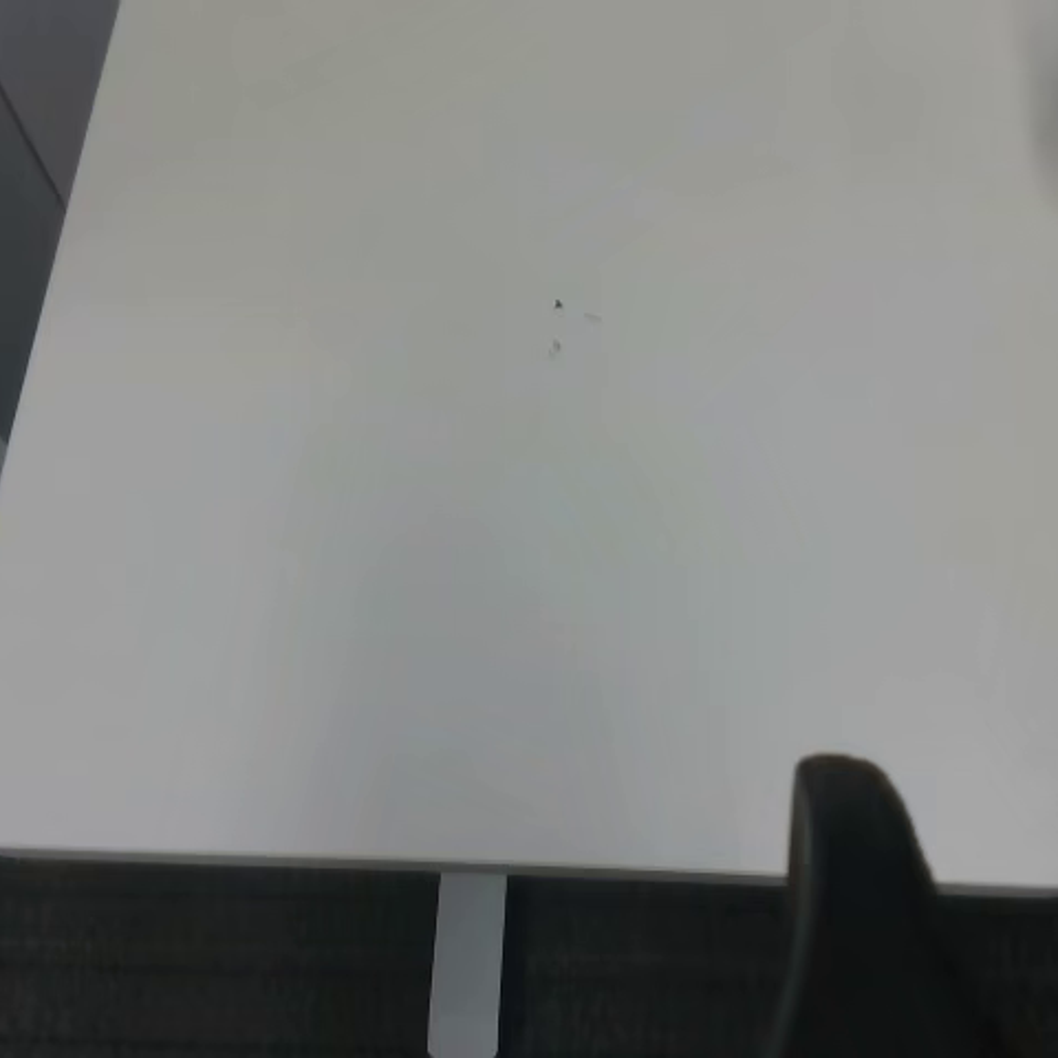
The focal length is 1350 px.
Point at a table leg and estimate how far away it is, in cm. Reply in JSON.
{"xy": [477, 997], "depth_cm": 127.9}
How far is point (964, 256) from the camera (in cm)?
57.2
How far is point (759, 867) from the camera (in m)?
0.468
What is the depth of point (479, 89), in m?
0.619
